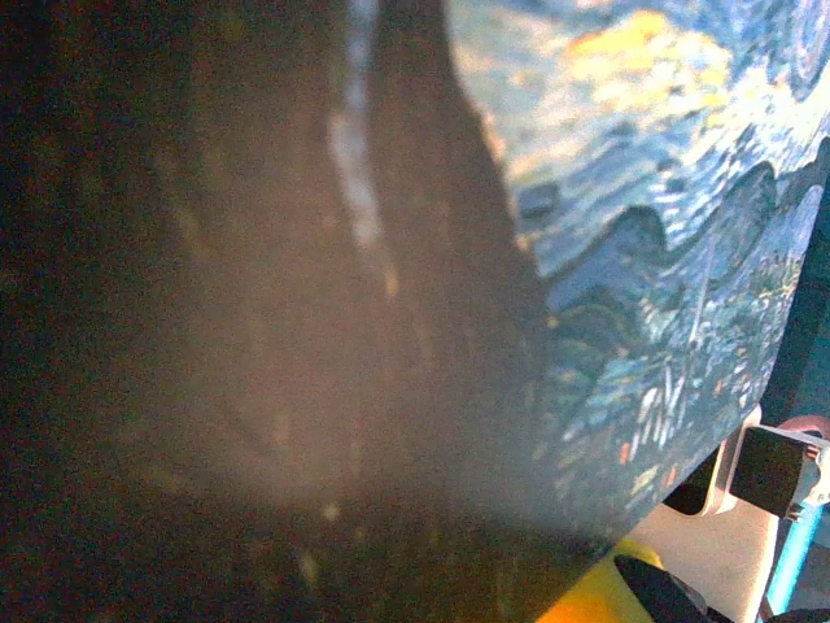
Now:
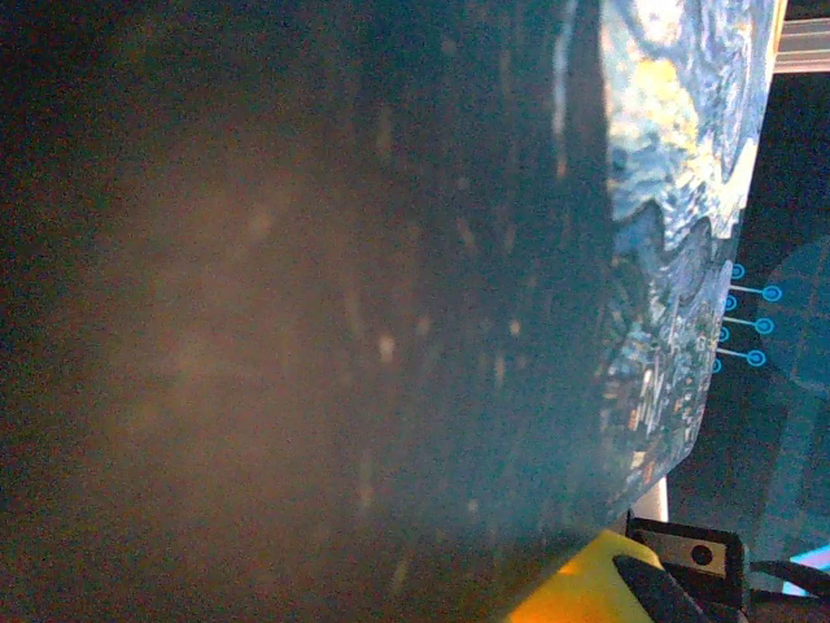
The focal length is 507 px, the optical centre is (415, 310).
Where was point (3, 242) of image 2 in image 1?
out of view
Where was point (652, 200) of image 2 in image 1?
moved
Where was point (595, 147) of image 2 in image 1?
moved
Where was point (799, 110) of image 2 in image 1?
out of view
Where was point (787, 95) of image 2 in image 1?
out of view
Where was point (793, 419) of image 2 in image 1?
out of view
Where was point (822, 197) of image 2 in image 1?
out of view
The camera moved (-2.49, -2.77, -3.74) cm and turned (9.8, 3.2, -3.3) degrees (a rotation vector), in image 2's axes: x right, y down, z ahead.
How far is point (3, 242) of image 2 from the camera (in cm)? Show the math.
In image 1: out of view, so can't triangulate
Depth by eye ~ 2.7 cm
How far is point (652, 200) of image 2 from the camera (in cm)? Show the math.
In image 1: it moved, so can't triangulate
Depth by eye ~ 6.8 cm
